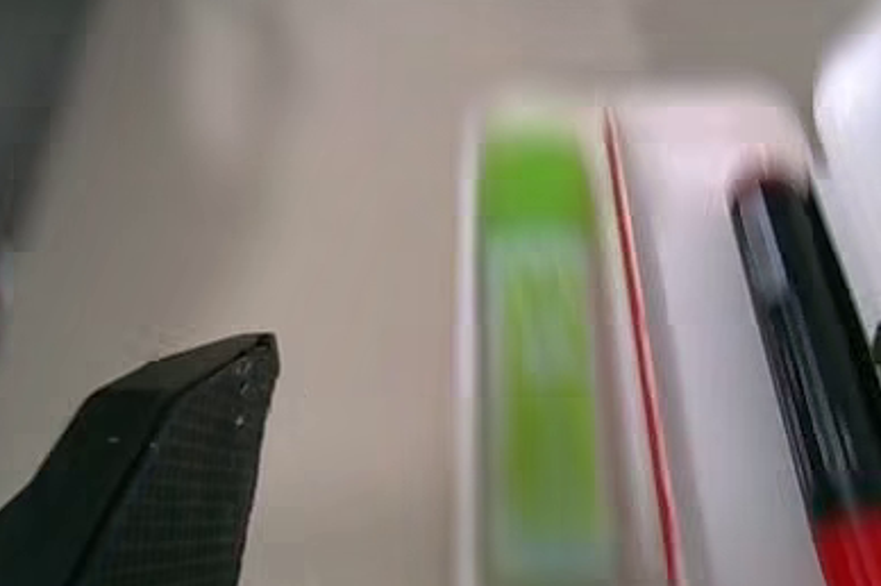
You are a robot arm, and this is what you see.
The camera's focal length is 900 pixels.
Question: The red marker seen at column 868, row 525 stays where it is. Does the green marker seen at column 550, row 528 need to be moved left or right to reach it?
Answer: right

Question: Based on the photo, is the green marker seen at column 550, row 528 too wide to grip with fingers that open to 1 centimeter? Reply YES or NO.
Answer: YES

